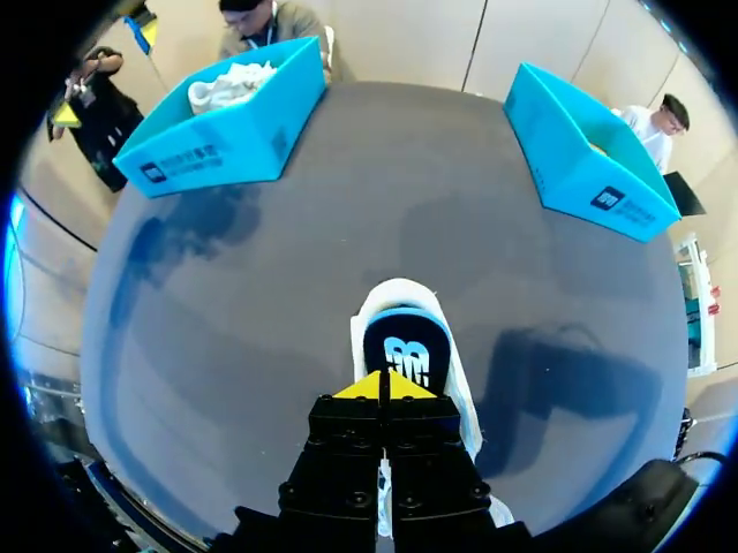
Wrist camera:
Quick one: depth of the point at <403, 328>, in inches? Approximately 5.5 inches.
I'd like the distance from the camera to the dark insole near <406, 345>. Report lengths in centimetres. Looks like 14.4 centimetres.
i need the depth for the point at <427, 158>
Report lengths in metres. Around 0.330 metres.
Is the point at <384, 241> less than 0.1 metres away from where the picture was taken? No
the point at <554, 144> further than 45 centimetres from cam No
